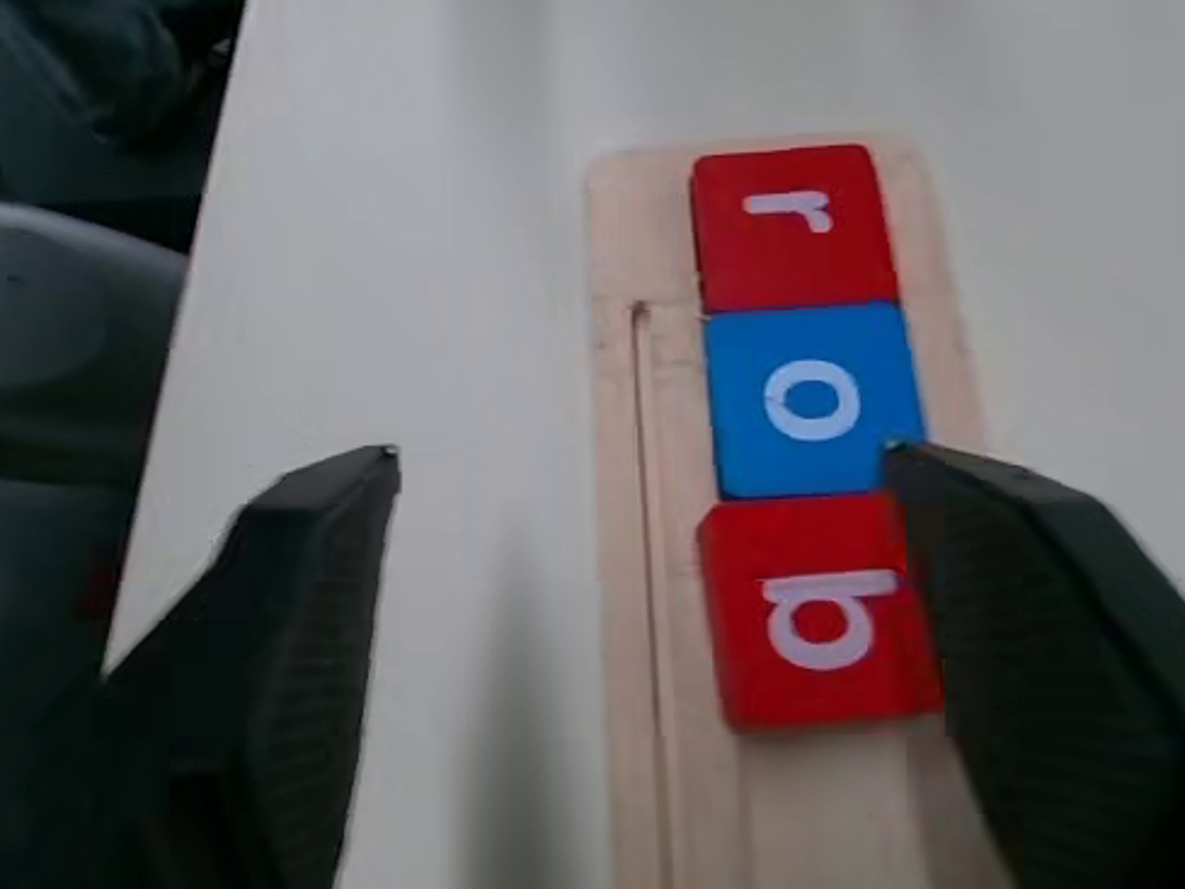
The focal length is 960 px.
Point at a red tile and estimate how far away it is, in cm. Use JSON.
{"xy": [791, 219], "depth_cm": 15.7}
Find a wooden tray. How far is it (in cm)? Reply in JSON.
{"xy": [825, 849], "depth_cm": 13.1}
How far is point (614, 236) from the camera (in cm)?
17.6
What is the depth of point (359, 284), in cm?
18.7
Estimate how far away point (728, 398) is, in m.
0.146
